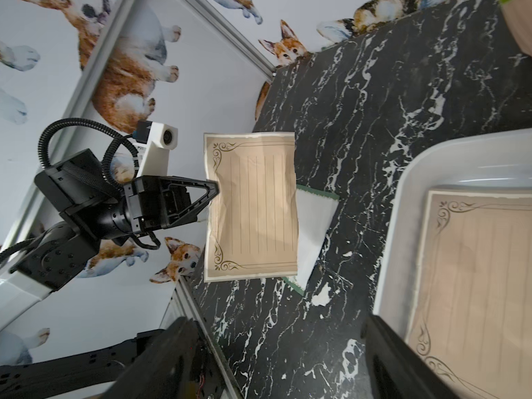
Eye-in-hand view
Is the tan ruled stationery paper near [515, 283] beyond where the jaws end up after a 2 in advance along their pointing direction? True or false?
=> True
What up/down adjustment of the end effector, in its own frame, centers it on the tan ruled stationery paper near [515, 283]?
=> 2.6 in down
